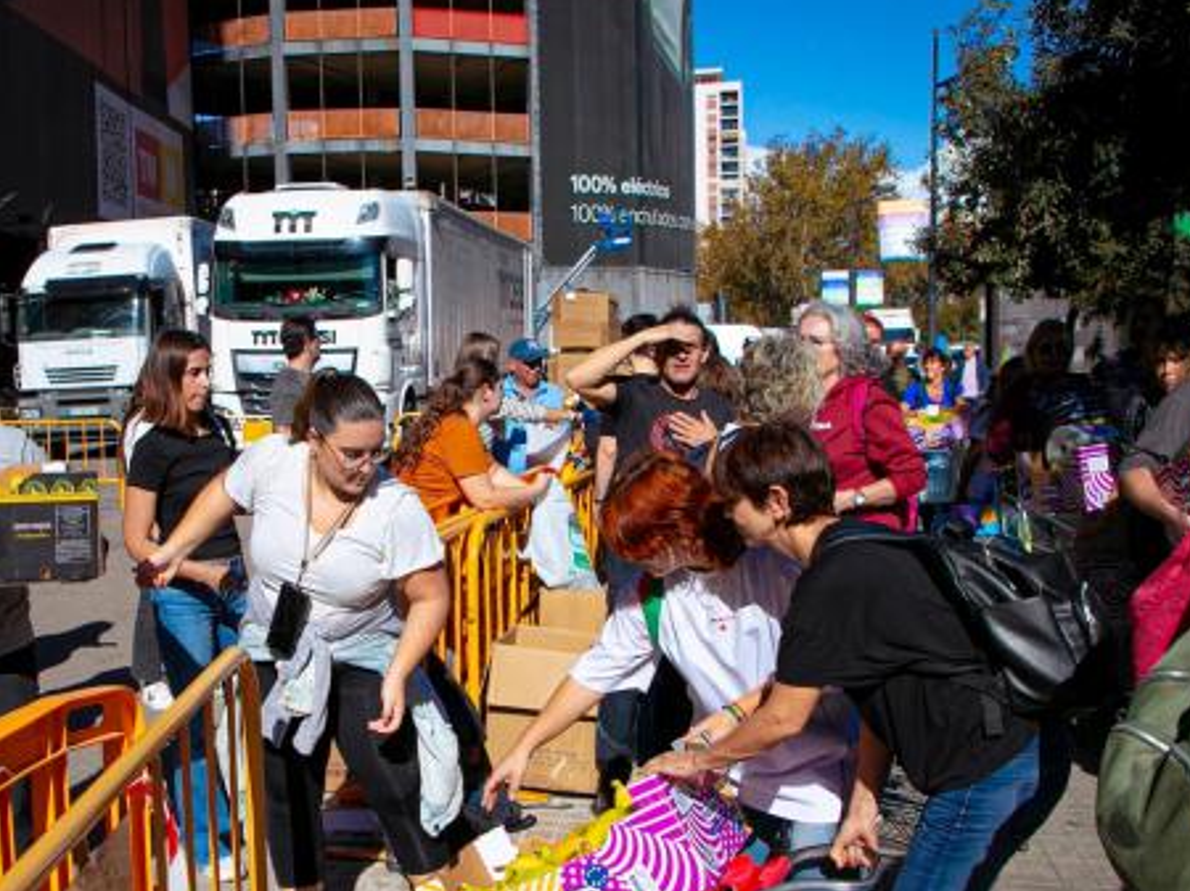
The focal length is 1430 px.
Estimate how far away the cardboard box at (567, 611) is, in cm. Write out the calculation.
Edges: (536, 611), (606, 611)
Actual size ≈ 35.5 cm
Size in pixels = 606 − 536 = 70 px
Distance from the camera = focal length × actual size / size in pixels = 1430 × 35.5 / 70 = 725.2 cm
